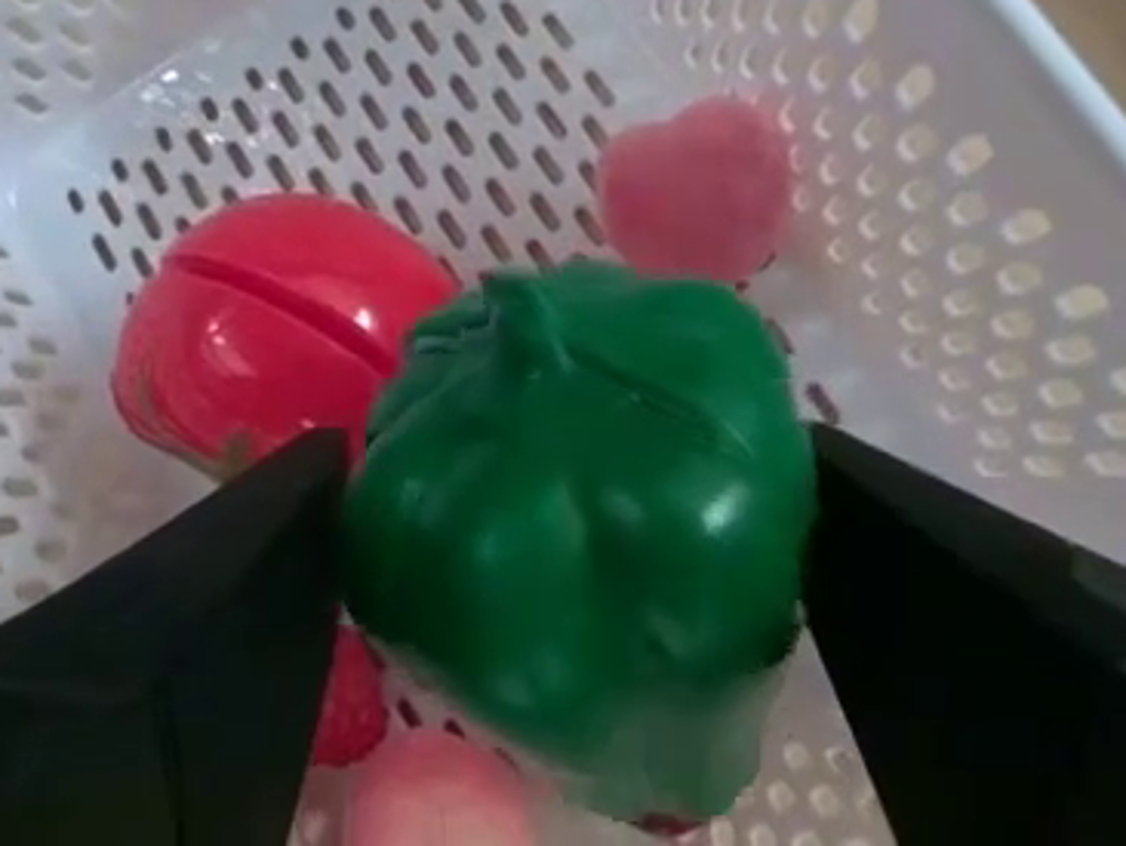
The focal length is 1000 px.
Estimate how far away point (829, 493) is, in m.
0.092
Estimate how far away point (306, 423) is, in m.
0.136
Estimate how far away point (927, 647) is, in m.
0.077
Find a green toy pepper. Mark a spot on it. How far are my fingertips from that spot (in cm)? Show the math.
Where the fingertips would meet: at (583, 462), depth ≈ 10.9 cm
Green toy pepper: at (576, 521), depth ≈ 8.0 cm
Ahead = object depth − fingertip depth = 8.0 − 10.9 = -2.9 cm
Right of the fingertips ≈ -0.3 cm
Down from the fingertips ≈ 0.0 cm
Total distance = √(ahead² + right² + down²) = √((-2.9)² + (-0.3)² + 0.0²) = 2.9 cm
